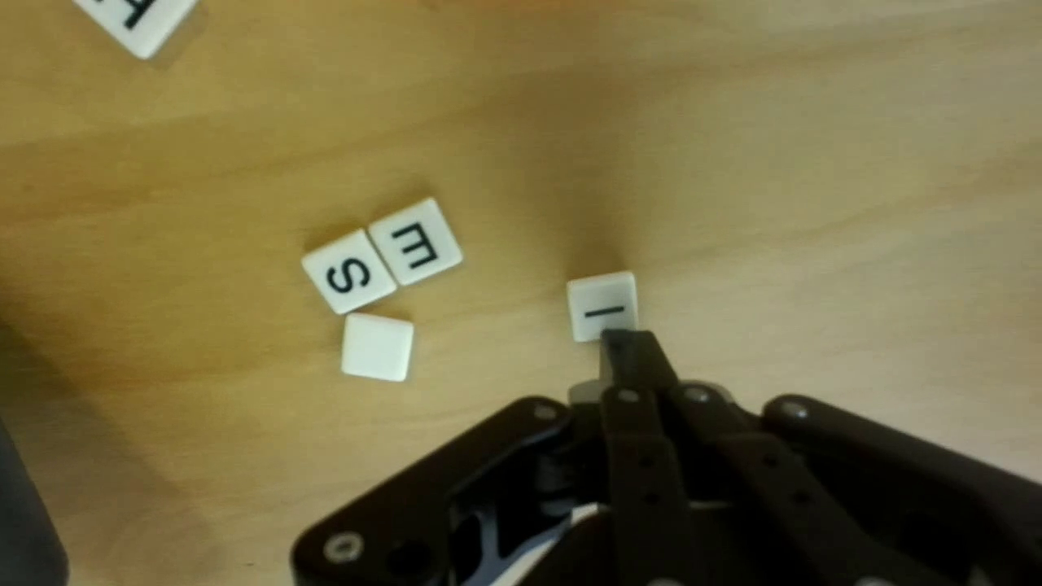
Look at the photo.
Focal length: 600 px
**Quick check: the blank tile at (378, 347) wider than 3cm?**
No

